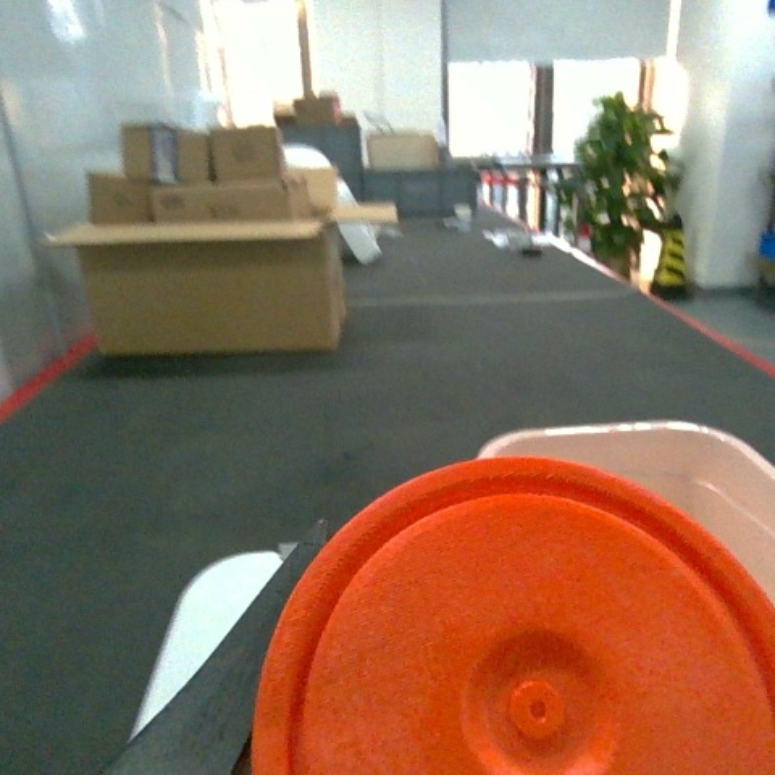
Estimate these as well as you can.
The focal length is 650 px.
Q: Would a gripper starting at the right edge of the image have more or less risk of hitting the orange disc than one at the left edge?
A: more
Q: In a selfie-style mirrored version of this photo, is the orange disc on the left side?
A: yes
